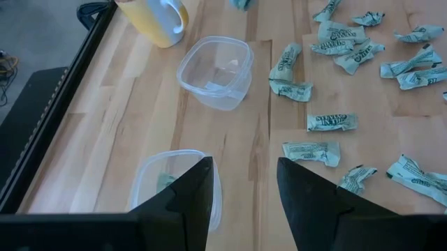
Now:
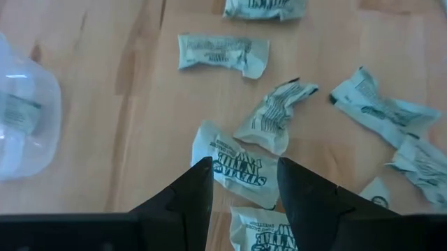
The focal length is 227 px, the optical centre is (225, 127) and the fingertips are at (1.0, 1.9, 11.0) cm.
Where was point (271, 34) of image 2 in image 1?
[338, 138]
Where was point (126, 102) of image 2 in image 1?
[256, 185]
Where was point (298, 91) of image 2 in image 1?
[364, 172]
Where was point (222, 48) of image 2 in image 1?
[310, 150]
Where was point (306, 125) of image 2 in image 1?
[375, 194]
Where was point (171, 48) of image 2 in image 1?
[278, 152]
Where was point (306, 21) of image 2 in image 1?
[359, 128]
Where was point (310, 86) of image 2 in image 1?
[371, 168]
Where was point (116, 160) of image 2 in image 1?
[255, 221]
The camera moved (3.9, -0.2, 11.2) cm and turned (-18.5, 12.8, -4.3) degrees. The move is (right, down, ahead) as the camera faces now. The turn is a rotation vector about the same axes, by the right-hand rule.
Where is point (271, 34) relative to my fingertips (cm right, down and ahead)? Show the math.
In image 1: (338, 138)
Lens distortion: small
With the camera's turn undone = (338, 138) rotated by (18.5, -12.8, 4.3) degrees = (284, 71)
Disparity in y = 71 - 34 = 37 px
Pixels from centre = 71 - 127 = -56 px
Depth = (focal length · move down - pixels from centre · move ahead) / disparity = (227 · (-0.2) - (-56) · 11.2) / 37 = (-45.4 - (-627.2)) / 37 = 581.8 / 37 = 15.7 cm
Right of the camera = (x - centre x) · depth / focal length = (271 - 225) · 15.7 / 227 = 3.2 cm
Down from the camera = (y - centre y) · depth / focal length = (34 - 127) · 15.7 / 227 = -6.4 cm
From the fingertips = (right, down, depth) - fingertips = (3.2, -6.4, 15.7) - (1.0, 1.9, 11.0) = (2.2, -8.3, 4.7) cm
Would closing now pinch that exact spot? no
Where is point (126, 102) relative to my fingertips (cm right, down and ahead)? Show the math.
In image 1: (256, 185)
Lens distortion: small
With the camera's turn undone = (256, 185) rotated by (18.5, -12.8, 4.3) degrees = (203, 110)
Disparity in x = 203 - 126 = 77 px
Pixels from centre = 203 - 225 = -22 px
Depth = (focal length · move right - pixels from centre · move ahead) / disparity = (227 · 3.9 - (-22) · 11.2) / 77 = (885.3 - (-246.4)) / 77 = 1131.7 / 77 = 14.7 cm
Right of the camera = (x - centre x) · depth / focal length = (126 - 225) · 14.7 / 227 = -6.4 cm
Down from the camera = (y - centre y) · depth / focal length = (102 - 127) · 14.7 / 227 = -1.6 cm
From the fingertips = (right, down, depth) - fingertips = (-6.4, -1.6, 14.7) - (1.0, 1.9, 11.0) = (-7.4, -3.5, 3.7) cm
Would closing now pinch that exact spot? no
